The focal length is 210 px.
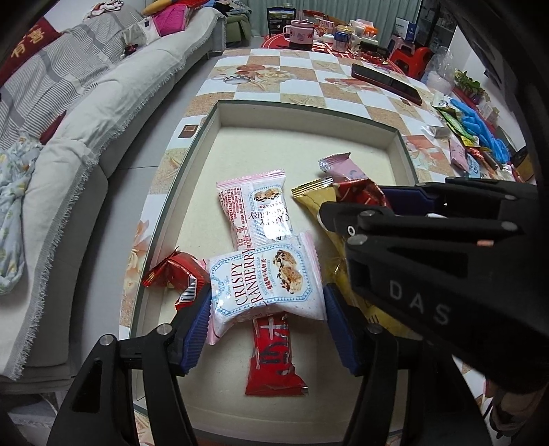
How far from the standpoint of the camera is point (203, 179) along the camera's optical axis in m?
0.187

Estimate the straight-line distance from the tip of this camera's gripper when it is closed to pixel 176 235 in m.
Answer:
0.087

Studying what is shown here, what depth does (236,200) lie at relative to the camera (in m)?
0.156

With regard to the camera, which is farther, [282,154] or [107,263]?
[107,263]

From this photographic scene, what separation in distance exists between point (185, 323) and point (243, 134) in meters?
0.199

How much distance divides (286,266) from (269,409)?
106 millimetres

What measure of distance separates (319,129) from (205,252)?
17.5 cm

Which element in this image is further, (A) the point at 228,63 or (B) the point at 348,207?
(A) the point at 228,63

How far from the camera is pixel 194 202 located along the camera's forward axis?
0.176 metres

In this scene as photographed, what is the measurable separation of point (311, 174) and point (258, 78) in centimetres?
22.4

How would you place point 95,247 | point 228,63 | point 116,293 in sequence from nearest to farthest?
point 228,63, point 116,293, point 95,247

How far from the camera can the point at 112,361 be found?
0.049m

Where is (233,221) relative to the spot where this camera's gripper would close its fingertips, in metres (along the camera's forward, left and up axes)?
(0.017, 0.025, 0.044)

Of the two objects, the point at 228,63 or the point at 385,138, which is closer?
the point at 385,138

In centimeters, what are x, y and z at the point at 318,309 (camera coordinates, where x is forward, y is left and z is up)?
(10.1, -2.5, -3.8)

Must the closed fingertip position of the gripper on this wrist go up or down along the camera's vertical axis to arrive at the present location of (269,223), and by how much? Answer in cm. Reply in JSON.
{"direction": "up", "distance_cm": 4.2}

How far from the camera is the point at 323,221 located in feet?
0.429

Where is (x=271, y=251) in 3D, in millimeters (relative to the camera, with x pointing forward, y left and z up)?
(115, -1, -9)

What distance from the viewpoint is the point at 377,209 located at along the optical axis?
86 millimetres

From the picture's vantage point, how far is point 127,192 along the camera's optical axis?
0.803 meters

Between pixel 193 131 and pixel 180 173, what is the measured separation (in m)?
0.102

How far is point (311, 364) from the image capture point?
124mm

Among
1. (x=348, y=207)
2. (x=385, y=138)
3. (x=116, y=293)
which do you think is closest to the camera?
(x=348, y=207)

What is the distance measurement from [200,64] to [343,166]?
203.5 cm

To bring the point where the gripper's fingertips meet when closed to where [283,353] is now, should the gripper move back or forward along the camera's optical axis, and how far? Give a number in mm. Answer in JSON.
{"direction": "back", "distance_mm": 22}

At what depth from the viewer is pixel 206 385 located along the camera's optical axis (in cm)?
11.6

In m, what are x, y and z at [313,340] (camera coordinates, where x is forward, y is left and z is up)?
(0.131, -0.031, -0.074)
